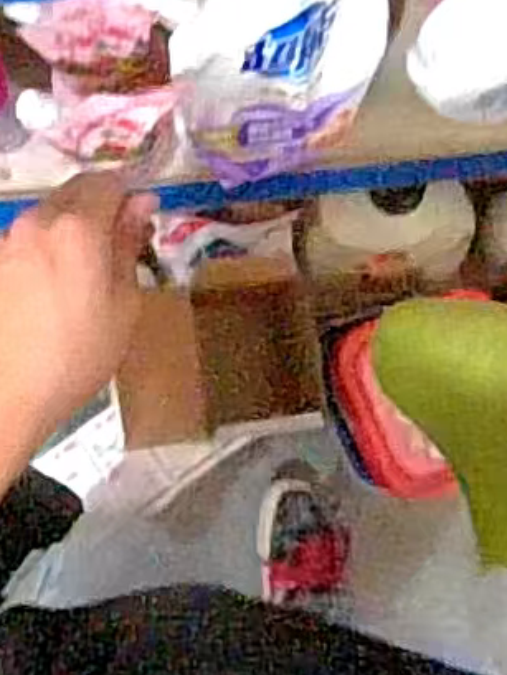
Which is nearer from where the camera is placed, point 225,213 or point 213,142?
point 213,142

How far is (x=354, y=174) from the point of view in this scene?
1034mm

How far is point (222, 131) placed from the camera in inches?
29.56

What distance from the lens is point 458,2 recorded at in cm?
69.4

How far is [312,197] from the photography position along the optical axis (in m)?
1.063

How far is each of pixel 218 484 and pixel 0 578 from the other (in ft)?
3.138

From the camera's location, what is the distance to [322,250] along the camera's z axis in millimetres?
1097

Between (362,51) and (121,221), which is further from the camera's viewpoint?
(362,51)

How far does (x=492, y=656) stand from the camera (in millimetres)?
1374

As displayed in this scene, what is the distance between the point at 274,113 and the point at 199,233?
1.190 feet

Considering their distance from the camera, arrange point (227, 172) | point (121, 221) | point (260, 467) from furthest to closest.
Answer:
point (260, 467) > point (227, 172) > point (121, 221)

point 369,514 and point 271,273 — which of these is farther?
point 369,514

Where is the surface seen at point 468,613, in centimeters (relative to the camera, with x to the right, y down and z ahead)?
(29.2, 37.1, 137.5)

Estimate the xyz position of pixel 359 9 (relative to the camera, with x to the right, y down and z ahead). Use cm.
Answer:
(8.2, -25.1, 69.0)

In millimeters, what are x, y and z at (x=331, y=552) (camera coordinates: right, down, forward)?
(108, 297, 1392)

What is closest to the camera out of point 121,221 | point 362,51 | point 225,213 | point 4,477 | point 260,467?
point 4,477

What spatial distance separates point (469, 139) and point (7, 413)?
581 mm

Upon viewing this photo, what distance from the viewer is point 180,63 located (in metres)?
0.673

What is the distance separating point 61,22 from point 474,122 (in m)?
0.373

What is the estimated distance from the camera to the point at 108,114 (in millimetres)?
686

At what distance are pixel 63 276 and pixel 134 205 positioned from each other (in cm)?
5.8

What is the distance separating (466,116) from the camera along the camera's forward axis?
0.805 metres

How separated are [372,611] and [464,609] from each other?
0.412ft
